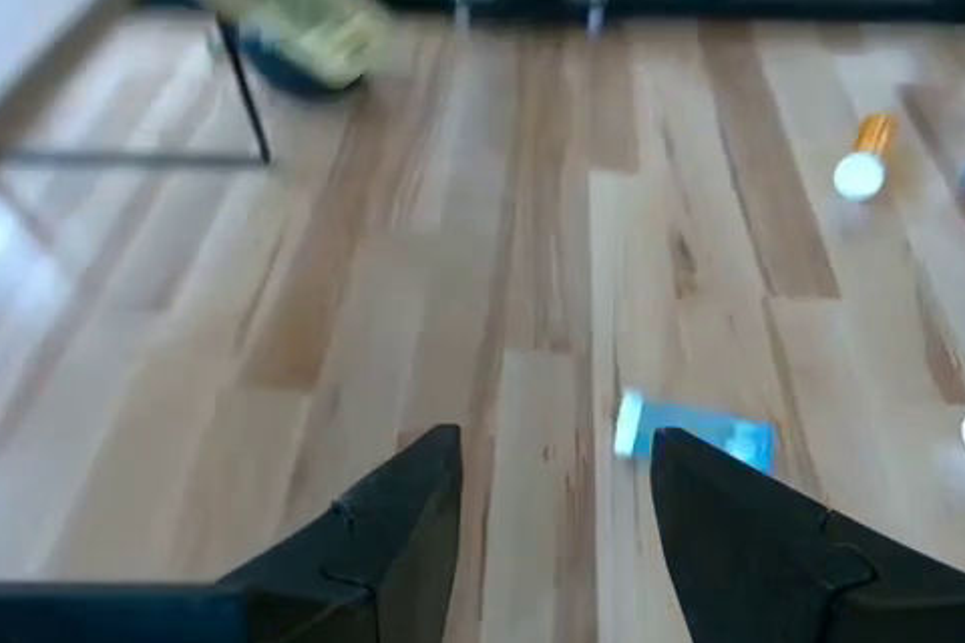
> sideways and vertical correction to aim the gripper at the orange white-capped bottle seen at (x=859, y=171)?
Right by 19.6 cm; up by 2.1 cm
> Distance from the jaw tips to the orange white-capped bottle seen at (x=859, y=171) along the approach axis?
29.9 cm
